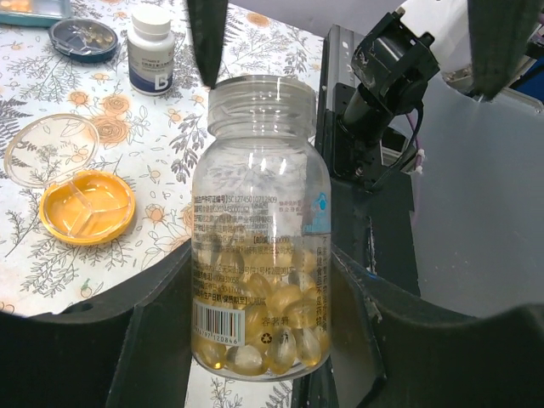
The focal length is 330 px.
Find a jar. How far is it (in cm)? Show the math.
Location: (261, 182)
Endpoints: (261, 76), (261, 380)
Span in pixels = 380 - 76 = 304 px
True span ≈ 9.4 cm
Distance from the camera = focal length · true span / span in pixels = 330 · 9.4 / 304 = 10.2 cm
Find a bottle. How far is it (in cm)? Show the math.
Location: (151, 42)
Endpoints: (127, 49), (173, 49)
Span in pixels = 173 - 127 = 46 px
True span ≈ 4.9 cm
Distance from the camera = focal length · true span / span in pixels = 330 · 4.9 / 46 = 35.2 cm
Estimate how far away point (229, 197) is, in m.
0.105
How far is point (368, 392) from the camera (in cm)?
7.8
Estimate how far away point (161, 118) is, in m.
0.386
